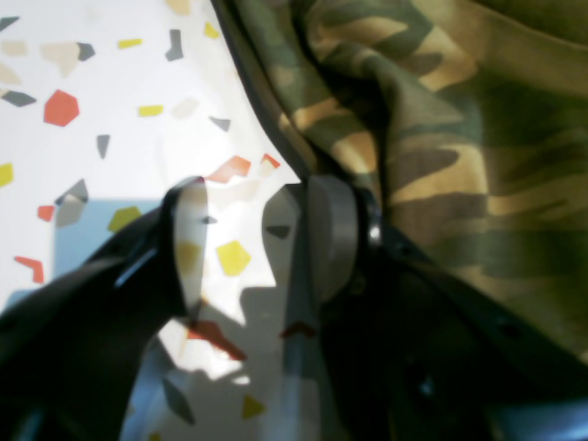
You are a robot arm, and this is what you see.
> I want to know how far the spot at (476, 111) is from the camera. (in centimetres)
Approximately 14.4 cm.
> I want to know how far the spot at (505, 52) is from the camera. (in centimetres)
Approximately 14.4 cm.
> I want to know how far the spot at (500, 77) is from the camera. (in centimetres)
Approximately 14.5 cm.
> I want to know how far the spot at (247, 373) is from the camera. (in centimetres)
Approximately 11.6 cm.
